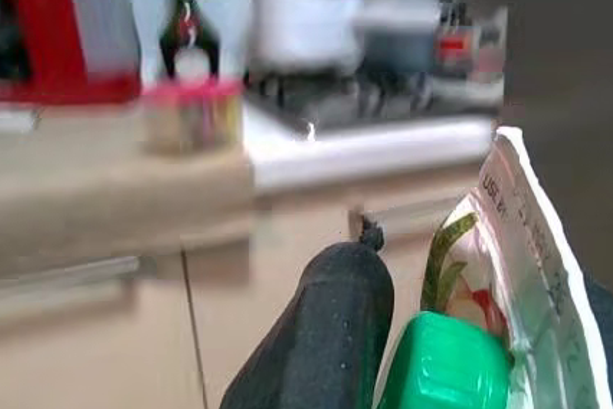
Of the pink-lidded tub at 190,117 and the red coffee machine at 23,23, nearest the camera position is the pink-lidded tub.
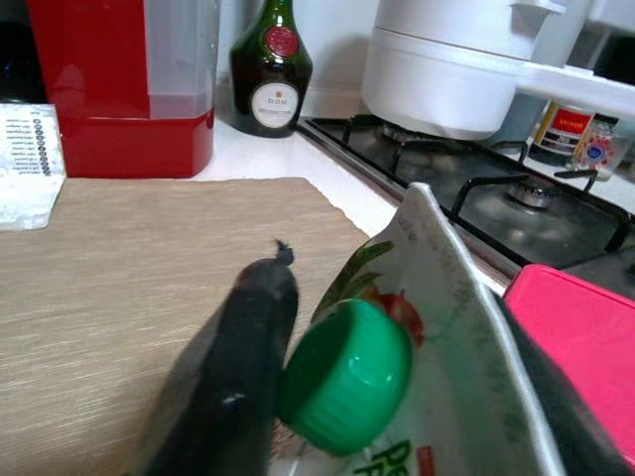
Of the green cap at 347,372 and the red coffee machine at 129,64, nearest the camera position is the green cap.
